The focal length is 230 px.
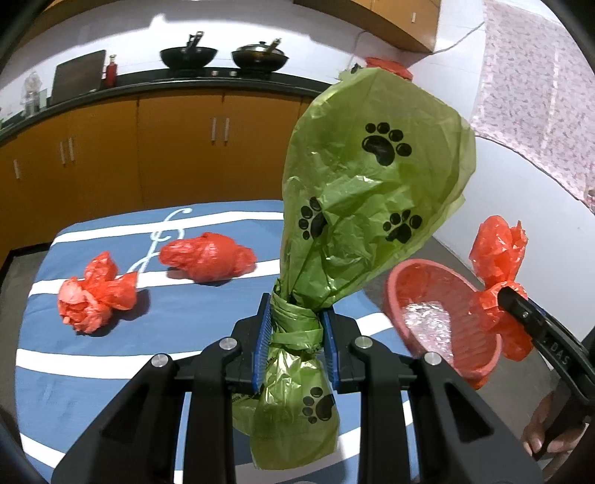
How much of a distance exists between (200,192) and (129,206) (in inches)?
14.87

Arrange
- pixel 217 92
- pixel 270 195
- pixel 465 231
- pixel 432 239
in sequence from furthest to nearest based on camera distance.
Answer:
pixel 432 239
pixel 465 231
pixel 270 195
pixel 217 92

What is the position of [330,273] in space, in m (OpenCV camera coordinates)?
(0.013, 0.013, 0.091)

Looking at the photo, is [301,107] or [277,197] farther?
[277,197]

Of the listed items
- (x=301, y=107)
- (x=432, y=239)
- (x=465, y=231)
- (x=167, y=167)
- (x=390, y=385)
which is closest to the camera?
(x=390, y=385)

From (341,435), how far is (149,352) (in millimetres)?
214

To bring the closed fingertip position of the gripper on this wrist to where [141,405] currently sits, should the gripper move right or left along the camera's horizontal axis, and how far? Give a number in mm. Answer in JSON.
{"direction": "left", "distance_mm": 47}

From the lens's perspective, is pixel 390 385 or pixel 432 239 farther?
pixel 432 239

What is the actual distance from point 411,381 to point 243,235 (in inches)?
13.65

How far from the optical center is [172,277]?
0.278m

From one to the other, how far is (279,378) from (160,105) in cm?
102.6

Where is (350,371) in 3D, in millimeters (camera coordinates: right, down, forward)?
(18, 43, 66)

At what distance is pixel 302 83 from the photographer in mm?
1360

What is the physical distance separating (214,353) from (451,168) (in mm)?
102

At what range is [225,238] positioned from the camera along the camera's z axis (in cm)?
28.9

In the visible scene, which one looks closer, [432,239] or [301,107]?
[301,107]

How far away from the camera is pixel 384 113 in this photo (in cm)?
6.3

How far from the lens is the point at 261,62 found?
0.910 m

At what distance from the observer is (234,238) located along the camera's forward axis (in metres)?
0.368

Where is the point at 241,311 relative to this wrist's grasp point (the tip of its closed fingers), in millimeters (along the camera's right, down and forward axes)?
(-67, 50, 131)

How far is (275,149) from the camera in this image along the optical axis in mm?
1062

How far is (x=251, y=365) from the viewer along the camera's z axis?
0.068 m

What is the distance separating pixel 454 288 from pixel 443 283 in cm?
3.0

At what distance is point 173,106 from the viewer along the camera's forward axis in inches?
28.47

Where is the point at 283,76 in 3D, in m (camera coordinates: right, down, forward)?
(-0.098, -1.135, 1.280)

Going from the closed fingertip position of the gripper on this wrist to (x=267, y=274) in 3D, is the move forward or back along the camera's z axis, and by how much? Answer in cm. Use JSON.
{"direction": "forward", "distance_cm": 19.0}

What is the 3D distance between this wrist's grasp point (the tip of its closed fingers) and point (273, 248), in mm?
237
